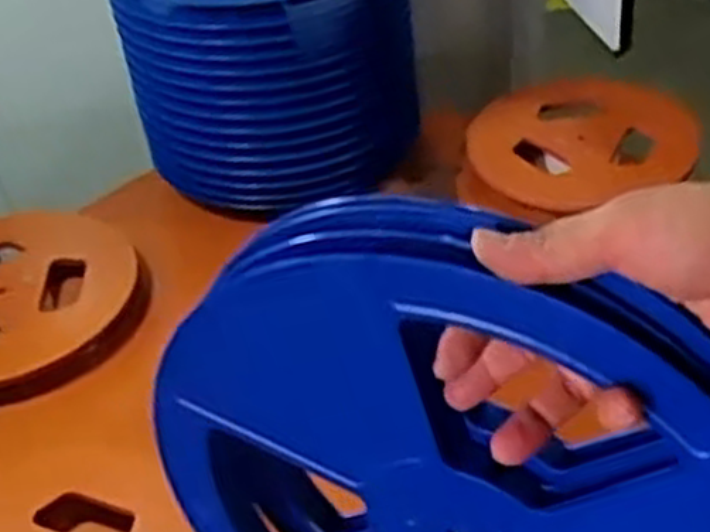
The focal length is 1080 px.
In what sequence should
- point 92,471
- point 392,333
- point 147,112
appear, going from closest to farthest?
point 392,333
point 92,471
point 147,112

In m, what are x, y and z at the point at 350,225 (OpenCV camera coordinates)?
(-0.002, -0.016, 0.440)

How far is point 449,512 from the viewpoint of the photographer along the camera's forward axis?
1.610 feet

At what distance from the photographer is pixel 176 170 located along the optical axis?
48.92 inches

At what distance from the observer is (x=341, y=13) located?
1.129 m

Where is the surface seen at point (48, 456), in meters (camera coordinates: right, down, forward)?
(-0.265, 0.166, 0.968)

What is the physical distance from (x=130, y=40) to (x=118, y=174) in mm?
444

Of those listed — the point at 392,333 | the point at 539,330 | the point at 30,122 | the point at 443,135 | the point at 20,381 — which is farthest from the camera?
the point at 30,122

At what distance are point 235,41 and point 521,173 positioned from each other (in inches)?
14.17

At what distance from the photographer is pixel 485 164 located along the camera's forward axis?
1.275 m

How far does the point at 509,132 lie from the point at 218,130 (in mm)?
351

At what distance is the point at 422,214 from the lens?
1.385ft

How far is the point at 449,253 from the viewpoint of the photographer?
0.406 metres

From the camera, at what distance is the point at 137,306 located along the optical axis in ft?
4.015

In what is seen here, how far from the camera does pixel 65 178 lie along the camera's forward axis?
61.97 inches

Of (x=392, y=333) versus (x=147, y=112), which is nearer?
(x=392, y=333)

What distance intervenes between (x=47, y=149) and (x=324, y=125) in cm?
51.2

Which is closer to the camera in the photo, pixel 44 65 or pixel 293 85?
pixel 293 85

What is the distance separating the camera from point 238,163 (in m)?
1.220

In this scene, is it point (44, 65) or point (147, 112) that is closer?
point (147, 112)

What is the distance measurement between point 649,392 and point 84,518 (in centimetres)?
65.3

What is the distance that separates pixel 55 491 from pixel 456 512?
1.783 ft

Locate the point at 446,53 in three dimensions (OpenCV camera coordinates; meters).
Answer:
(0.147, -0.340, 1.732)
